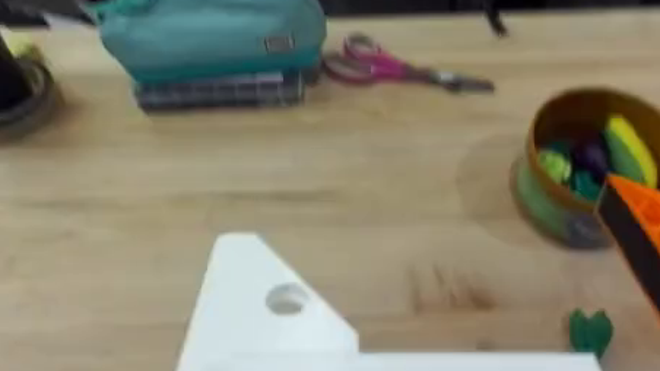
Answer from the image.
Q: Estimate the camera's range to the spot at pixel column 94, row 184. Roughly is fine.
A: 589 millimeters
Q: Check whether the distance from the camera to the spot at pixel column 351, row 292 is below 240 millimeters. Reply YES or NO.
A: NO
Q: What is the distance between the camera and the spot at pixel column 406, row 287? Roughly is fine.
A: 504 millimeters
